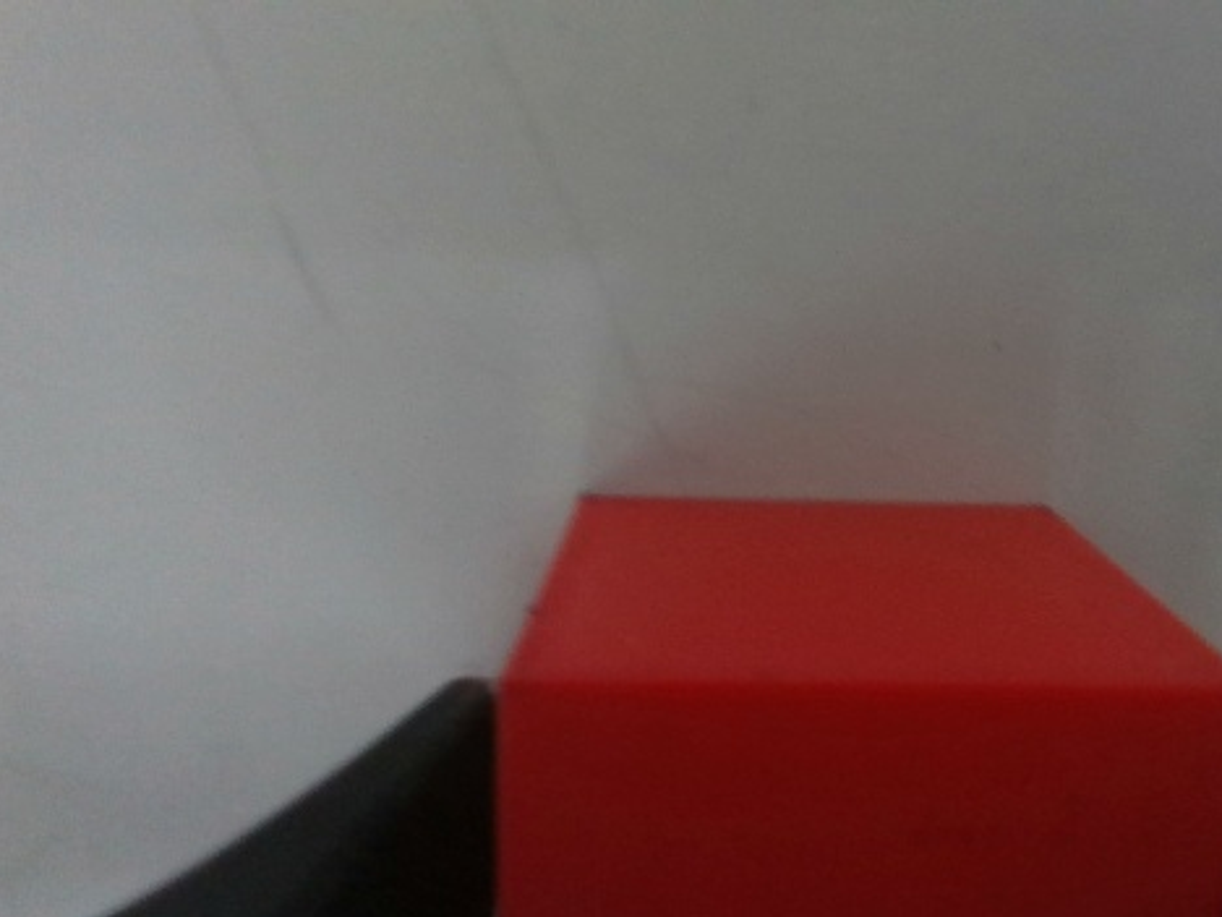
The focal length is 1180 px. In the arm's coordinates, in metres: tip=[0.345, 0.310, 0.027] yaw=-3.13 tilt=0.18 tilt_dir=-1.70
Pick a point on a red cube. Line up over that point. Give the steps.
Red cube: at (873, 727)
Going straight down, the gripper lands at: (839, 782)
Gap right in the image ≈ 0.000 m
Gap up in the image ≈ 0.018 m
Image right, in the arm's axes = (cos(yaw), sin(yaw)) = (cos(-3.13), sin(-3.13)) = (-1.000, -0.012)
Image up, in the arm's axes = (-sin(yaw), cos(yaw)) = (0.012, -1.000)
Move = gap right · image right + gap up · image up = 0.000 · (-1.000, -0.012) + 0.018 · (0.012, -1.000) = (0.000, -0.018) m
New position = tip + move = (0.345, 0.310) + (0.000, -0.018) = (0.345, 0.292) m
Length of the move = √(0.000² + (-0.018)²) = 0.018 m
Lined up already (within 0.02 m)? 0.018 < 0.02, so yes
